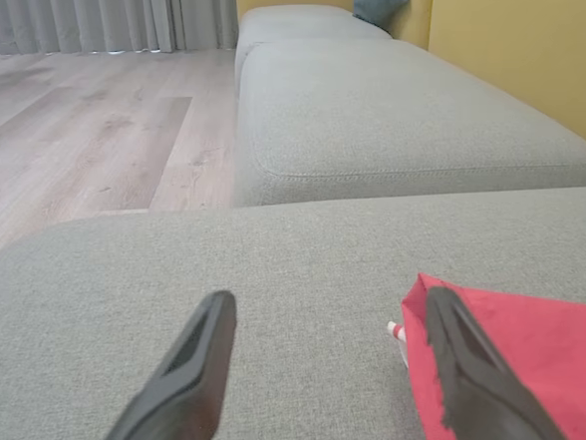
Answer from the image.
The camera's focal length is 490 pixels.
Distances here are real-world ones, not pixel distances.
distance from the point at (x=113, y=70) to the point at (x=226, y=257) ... 2.96m
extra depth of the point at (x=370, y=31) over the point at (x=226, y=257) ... 1.37m
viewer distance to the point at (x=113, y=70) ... 3.03m
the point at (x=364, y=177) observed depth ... 0.67m
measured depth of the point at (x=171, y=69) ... 3.03m
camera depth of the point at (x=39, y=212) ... 1.35m
